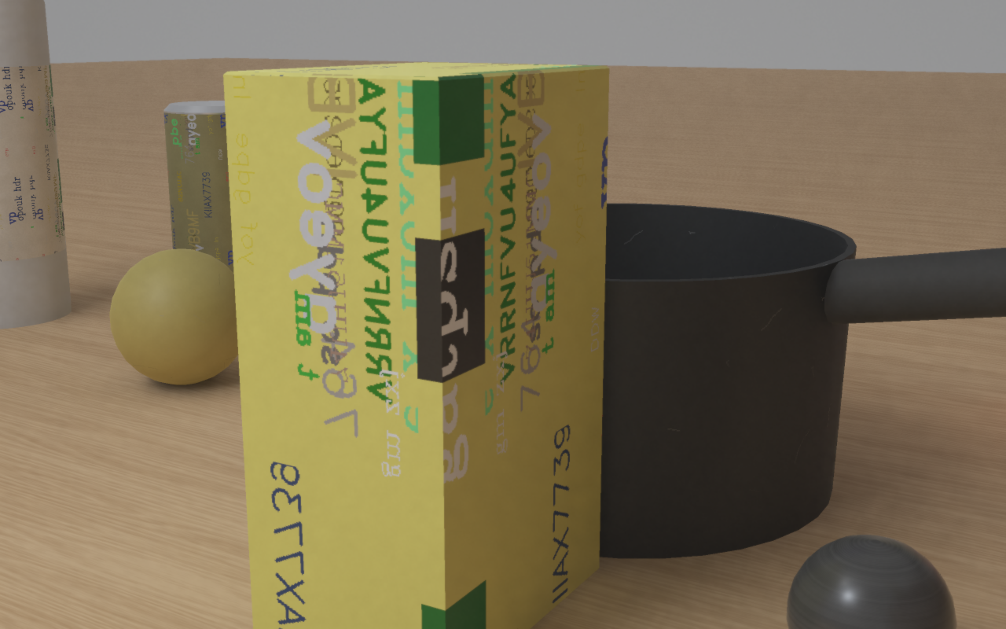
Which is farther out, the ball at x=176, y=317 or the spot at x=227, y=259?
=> the spot at x=227, y=259
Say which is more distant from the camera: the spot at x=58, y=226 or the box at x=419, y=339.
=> the spot at x=58, y=226
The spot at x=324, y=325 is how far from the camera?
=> 30.7 cm
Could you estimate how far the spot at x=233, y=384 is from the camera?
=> 59.1 cm
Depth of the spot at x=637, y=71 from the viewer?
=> 460.1 cm
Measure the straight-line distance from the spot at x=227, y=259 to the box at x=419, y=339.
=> 52.7 cm
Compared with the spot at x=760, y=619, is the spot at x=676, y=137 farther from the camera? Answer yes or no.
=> yes
